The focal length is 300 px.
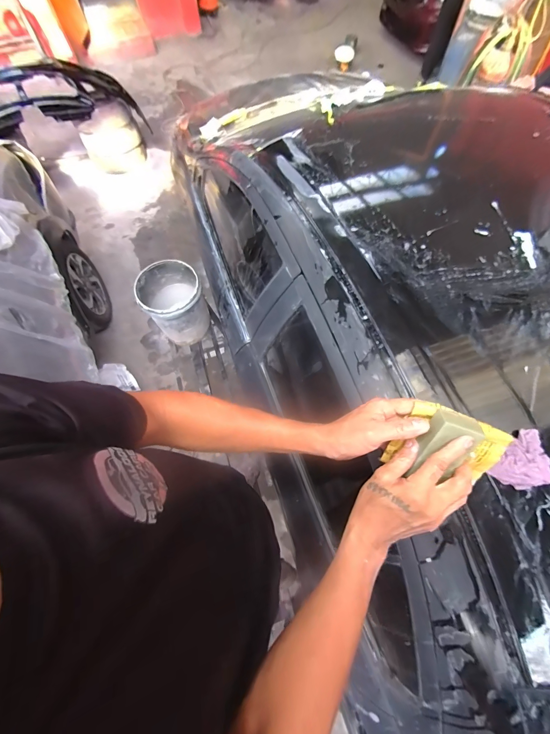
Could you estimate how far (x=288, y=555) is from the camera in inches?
65.90

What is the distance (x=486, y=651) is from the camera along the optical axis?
0.504 m

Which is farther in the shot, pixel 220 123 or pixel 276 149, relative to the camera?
pixel 220 123

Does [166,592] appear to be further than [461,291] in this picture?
No

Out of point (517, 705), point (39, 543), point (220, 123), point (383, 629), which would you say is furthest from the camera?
point (220, 123)

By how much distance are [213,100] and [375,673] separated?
2995 mm

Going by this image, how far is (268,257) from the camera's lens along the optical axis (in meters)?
0.912

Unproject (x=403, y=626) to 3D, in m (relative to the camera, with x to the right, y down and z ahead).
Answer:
(0.287, 0.578, 0.666)

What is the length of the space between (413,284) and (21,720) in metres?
0.788

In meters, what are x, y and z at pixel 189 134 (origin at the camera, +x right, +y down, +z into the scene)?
(-0.581, -1.583, 2.029)

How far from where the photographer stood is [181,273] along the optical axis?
4.975ft

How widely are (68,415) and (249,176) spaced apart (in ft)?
3.273

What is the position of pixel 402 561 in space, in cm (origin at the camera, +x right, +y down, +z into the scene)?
(25.6, 38.9, 59.6)

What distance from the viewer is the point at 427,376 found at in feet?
2.046

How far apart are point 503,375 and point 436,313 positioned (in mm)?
189

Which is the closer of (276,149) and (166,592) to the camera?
(166,592)

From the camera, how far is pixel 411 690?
637mm

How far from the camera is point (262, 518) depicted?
1.625 ft

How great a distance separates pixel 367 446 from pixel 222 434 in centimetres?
19.2

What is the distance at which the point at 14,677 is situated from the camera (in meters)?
0.143

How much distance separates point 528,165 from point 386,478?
102.4cm

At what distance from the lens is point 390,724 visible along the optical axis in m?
0.699

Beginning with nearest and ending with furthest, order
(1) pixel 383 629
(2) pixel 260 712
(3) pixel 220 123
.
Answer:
(2) pixel 260 712, (1) pixel 383 629, (3) pixel 220 123
